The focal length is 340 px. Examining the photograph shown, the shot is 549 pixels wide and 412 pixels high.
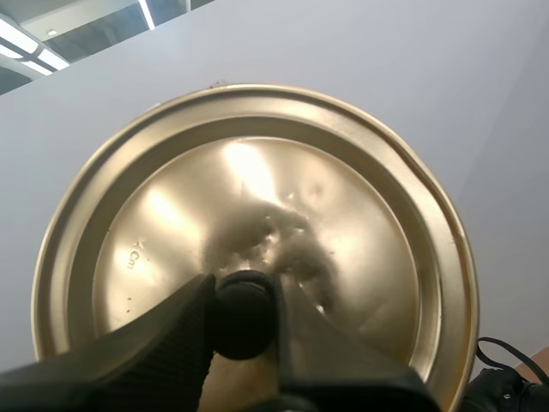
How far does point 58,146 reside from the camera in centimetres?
51.4

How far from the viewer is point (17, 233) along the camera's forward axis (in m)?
0.519

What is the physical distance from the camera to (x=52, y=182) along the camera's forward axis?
518mm

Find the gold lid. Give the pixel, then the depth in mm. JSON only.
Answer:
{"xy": [258, 215], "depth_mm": 144}

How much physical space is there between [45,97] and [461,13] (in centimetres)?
68.6

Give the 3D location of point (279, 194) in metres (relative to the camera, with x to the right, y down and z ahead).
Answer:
(-0.001, -0.005, 0.145)

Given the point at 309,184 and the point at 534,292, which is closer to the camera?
the point at 309,184

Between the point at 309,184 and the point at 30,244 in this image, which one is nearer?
the point at 309,184

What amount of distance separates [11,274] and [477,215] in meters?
0.773

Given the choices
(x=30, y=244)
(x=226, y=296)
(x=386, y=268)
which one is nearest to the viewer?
(x=226, y=296)

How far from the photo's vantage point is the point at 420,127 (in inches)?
22.07

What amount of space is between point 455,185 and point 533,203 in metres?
0.151

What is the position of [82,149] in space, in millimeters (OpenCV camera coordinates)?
(-311, -87, 520)

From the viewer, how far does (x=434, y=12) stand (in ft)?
1.813

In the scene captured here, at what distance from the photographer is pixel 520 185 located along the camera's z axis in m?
0.578

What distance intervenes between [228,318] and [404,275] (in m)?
0.076

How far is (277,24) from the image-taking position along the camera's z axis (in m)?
0.530

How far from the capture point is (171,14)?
1.706ft
